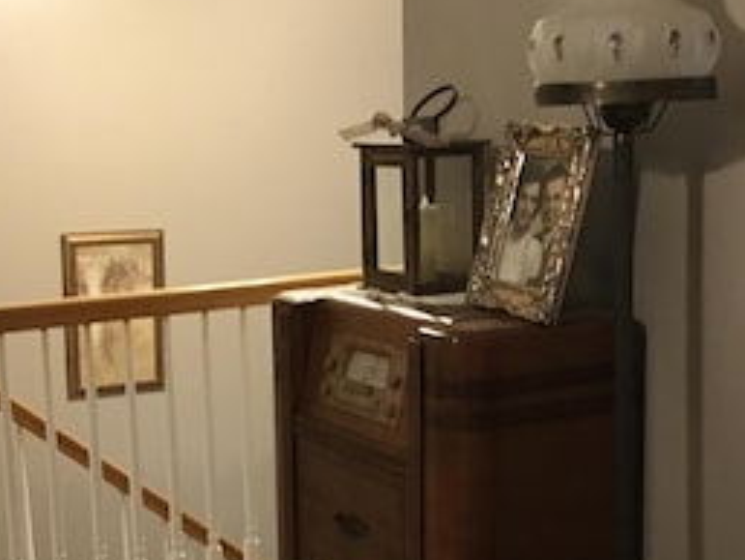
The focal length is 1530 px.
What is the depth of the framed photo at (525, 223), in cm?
248.4
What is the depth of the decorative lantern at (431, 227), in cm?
275.0
